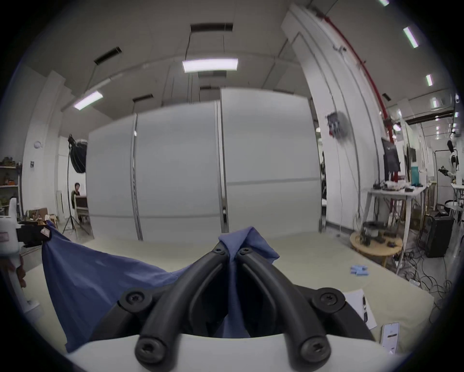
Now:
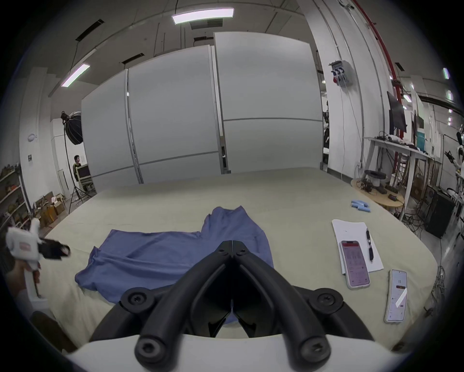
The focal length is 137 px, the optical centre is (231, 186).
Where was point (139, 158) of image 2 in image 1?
[139, 206]
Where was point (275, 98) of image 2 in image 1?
[276, 161]
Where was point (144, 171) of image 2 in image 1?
[143, 225]
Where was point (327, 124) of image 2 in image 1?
[323, 176]
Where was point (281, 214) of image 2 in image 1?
hidden
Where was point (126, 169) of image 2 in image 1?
[125, 218]
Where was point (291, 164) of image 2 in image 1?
[291, 224]
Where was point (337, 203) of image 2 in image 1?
[337, 272]
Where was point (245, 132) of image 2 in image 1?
[246, 195]
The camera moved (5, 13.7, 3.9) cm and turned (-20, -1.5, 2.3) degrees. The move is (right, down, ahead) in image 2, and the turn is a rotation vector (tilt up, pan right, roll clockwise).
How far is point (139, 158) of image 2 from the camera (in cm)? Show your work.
Same point in image 1: (139, 206)
Lens distortion: too large to triangulate
Depth ≈ 132.3 cm
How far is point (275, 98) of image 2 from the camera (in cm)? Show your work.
Same point in image 1: (276, 161)
Lens distortion: too large to triangulate
Depth ≈ 119.4 cm
